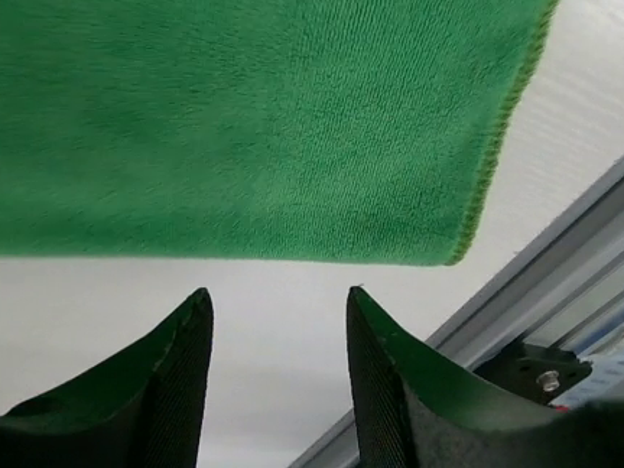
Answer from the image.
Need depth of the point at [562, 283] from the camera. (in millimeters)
292 millimeters
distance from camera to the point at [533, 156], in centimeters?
22.5 centimeters
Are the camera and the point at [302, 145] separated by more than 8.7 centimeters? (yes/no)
Yes
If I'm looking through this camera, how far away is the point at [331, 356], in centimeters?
30.3 centimeters
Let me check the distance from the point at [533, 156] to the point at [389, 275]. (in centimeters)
8.0 centimeters
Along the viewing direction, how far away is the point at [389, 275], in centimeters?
26.1 centimeters
